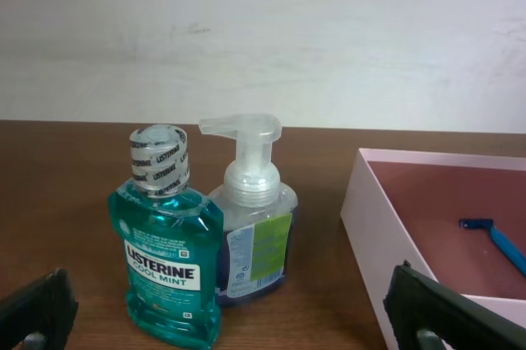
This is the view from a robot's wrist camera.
If tape were laid horizontally from the left edge of the picture, which would it reach using less tape, the pump soap bottle located at (256,200) or the teal mouthwash bottle located at (167,219)?
The teal mouthwash bottle
To shift a digital zoom from framing the pump soap bottle located at (256,200) to framing the teal mouthwash bottle located at (167,219), which horizontal direction must the view pan in the image, left or right?
Left
